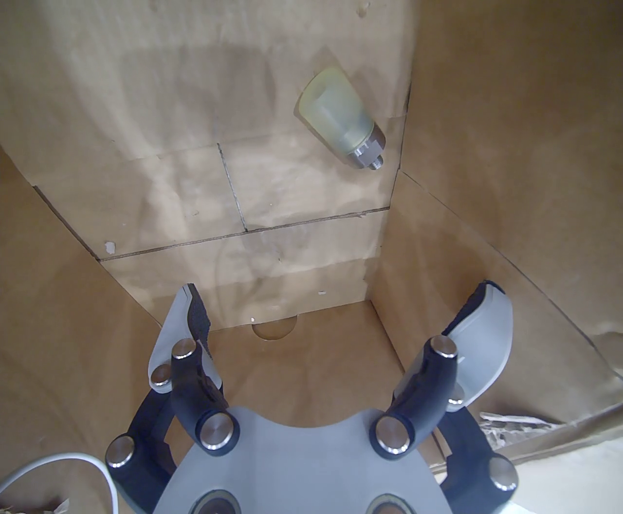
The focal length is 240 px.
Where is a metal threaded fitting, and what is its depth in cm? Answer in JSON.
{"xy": [336, 124], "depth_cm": 12.8}
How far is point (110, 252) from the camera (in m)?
0.17
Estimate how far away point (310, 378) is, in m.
0.22
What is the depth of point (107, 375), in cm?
16.3
